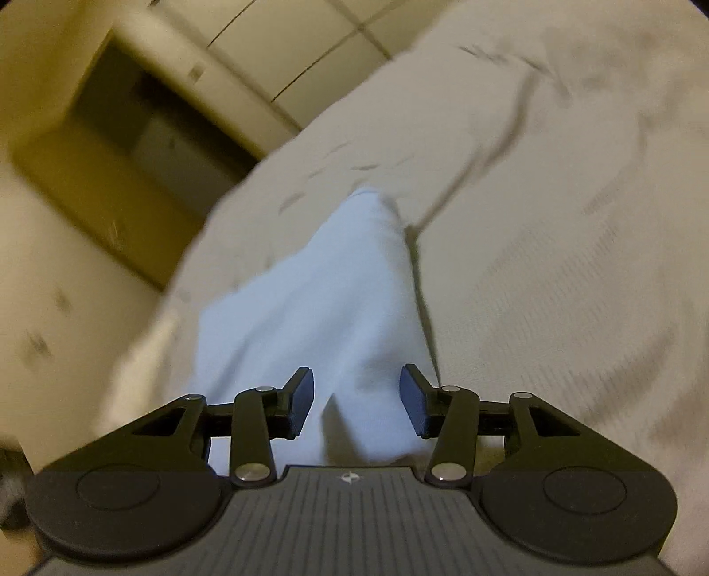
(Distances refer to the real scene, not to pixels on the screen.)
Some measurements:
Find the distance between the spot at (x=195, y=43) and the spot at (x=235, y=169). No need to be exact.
1.2 m
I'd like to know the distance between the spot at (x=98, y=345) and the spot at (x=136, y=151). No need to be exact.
2.0 m
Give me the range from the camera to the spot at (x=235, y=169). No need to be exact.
2.5 m
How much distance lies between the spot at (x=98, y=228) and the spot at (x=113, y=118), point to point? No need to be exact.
1.6 m
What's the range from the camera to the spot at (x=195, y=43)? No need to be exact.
1.3 m
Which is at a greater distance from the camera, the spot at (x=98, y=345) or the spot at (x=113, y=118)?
The spot at (x=113, y=118)
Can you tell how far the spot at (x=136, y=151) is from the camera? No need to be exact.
2.3 m
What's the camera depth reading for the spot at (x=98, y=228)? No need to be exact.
1.4 m
